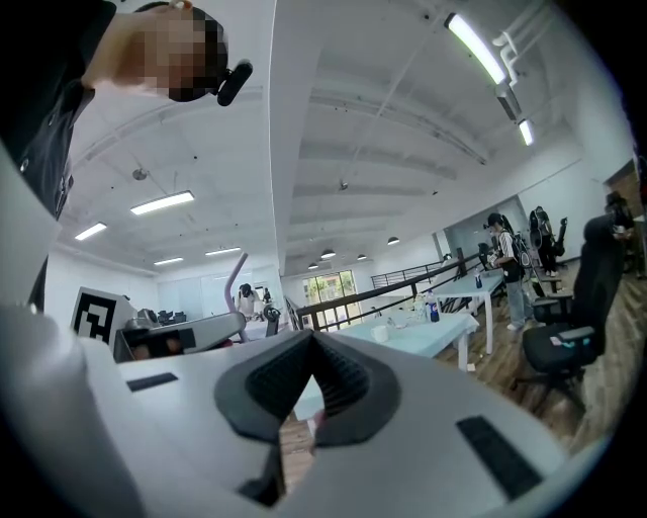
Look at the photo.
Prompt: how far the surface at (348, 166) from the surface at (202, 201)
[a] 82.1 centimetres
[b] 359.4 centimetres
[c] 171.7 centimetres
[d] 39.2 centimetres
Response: b

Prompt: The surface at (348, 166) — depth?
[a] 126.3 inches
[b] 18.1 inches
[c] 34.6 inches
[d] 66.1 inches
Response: a

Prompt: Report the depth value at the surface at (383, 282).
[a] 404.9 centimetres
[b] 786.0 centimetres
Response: b

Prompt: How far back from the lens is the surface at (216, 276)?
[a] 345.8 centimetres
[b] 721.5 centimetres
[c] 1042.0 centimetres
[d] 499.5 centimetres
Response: d

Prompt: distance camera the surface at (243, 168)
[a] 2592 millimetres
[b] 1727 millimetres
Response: a

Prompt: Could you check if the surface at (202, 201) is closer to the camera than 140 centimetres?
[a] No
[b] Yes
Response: a

